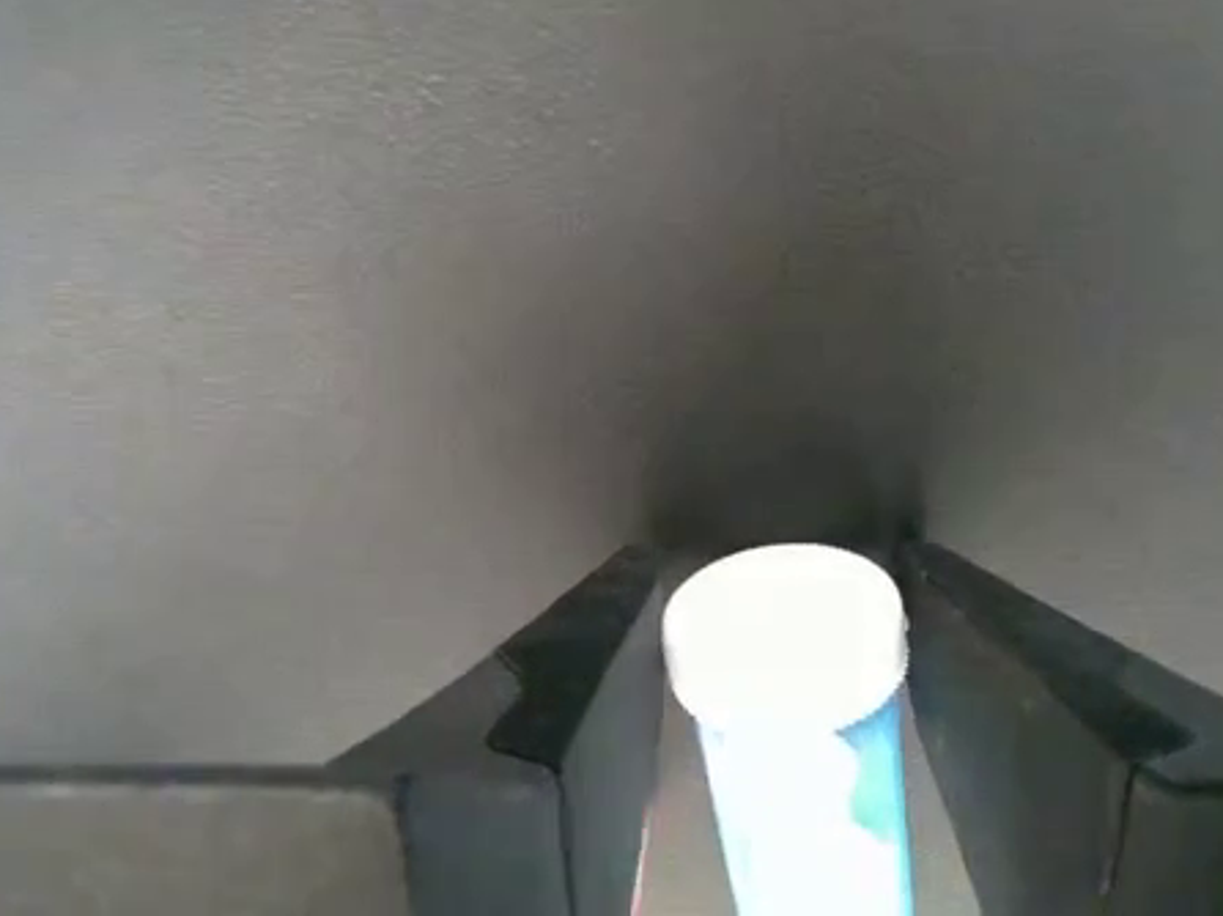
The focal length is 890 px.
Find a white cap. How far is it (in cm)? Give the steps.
Pixel: (785, 615)
Endpoints: (664, 636), (903, 636)
Apparent size = 903 − 664 = 239 px
Real size ≈ 2.4 cm
Depth = focal length × real size ÷ apparent size = 890 × 2.4 ÷ 239 = 8.9 cm
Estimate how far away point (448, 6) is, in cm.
9.3
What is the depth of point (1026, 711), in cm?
6.9
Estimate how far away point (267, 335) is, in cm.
10.8
